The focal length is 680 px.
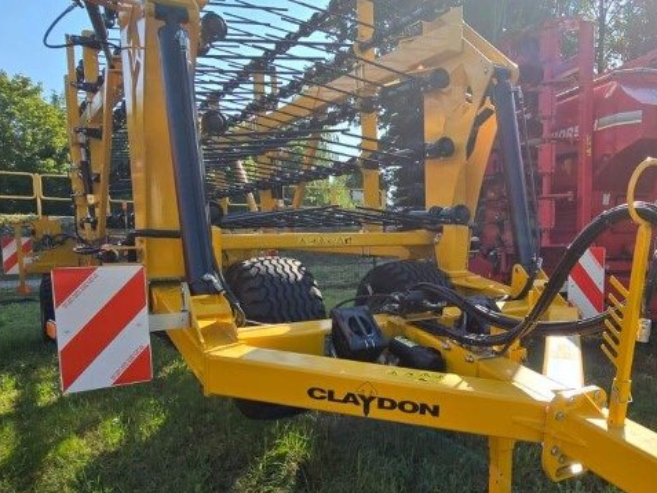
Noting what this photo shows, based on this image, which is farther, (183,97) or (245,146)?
(245,146)

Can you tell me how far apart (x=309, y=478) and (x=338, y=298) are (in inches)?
301

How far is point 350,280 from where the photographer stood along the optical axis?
14.1 metres

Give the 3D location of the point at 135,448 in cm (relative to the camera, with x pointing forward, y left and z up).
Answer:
(363, 96, -105)

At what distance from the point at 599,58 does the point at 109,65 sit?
18383 millimetres

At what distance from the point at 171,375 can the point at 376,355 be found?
289 centimetres

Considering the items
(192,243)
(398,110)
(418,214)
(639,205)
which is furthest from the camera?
(398,110)

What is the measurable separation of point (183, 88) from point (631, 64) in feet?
17.1

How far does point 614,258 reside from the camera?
6.12m

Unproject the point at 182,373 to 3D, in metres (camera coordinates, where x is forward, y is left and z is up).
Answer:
(5.23, 1.04, -0.96)

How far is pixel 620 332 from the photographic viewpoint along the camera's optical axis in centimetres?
182

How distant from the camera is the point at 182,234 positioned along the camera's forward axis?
2888 mm

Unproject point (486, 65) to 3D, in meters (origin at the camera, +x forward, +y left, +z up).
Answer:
(3.81, -0.91, 1.01)

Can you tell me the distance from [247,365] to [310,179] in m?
2.88

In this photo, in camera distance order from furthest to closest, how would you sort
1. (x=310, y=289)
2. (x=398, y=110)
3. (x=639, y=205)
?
(x=398, y=110) > (x=310, y=289) > (x=639, y=205)

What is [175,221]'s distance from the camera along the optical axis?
3.08m

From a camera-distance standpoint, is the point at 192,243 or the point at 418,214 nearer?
the point at 192,243

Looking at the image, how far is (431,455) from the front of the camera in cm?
329

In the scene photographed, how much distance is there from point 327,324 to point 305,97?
2.51 m

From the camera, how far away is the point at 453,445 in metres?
3.47

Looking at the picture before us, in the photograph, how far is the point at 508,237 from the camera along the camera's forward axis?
704cm

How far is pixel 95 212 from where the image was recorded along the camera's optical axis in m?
5.27

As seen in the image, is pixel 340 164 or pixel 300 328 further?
pixel 340 164
